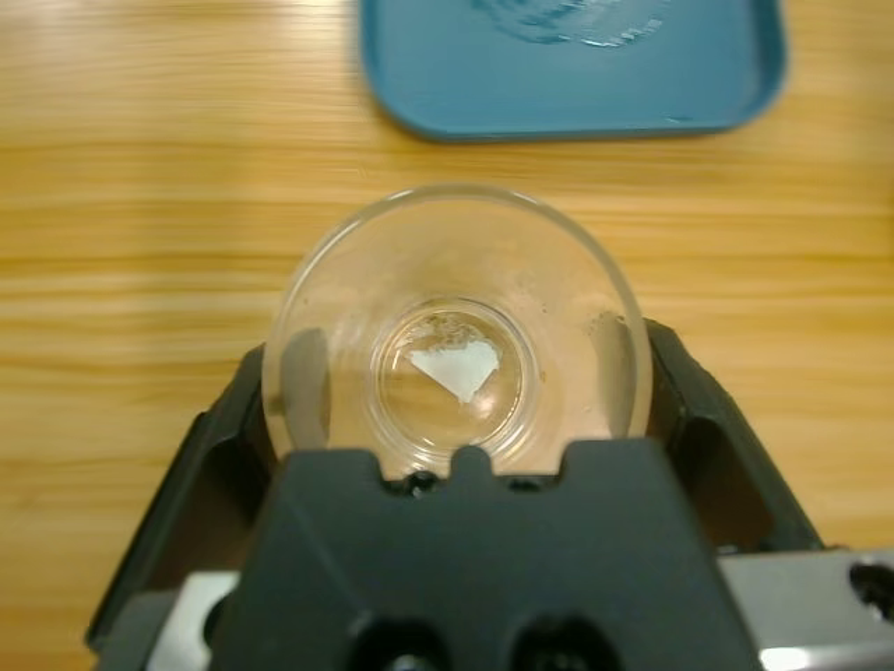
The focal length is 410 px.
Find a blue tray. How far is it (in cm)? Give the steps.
Location: (457, 69)
Endpoints: (366, 70), (784, 70)
Size in pixels = 784 − 366 = 418 px
Actual size ≈ 16.6 cm
Distance = focal length × actual size ÷ size in pixels = 410 × 16.6 ÷ 418 = 16.3 cm
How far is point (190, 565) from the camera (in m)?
0.069
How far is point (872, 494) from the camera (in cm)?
16.8
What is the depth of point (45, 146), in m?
0.153
